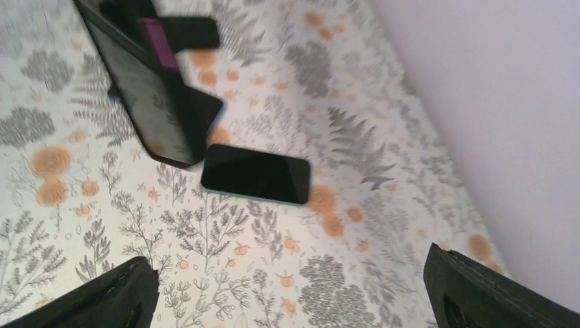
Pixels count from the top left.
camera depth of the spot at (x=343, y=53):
55.0 cm
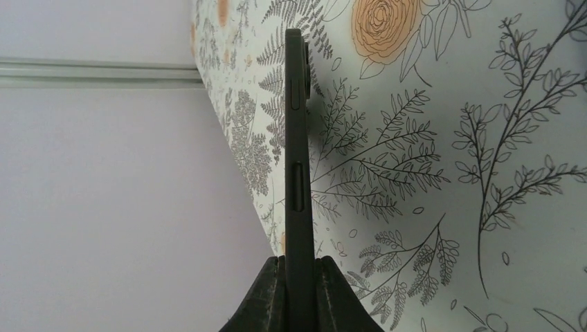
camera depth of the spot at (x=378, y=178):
13.9 cm
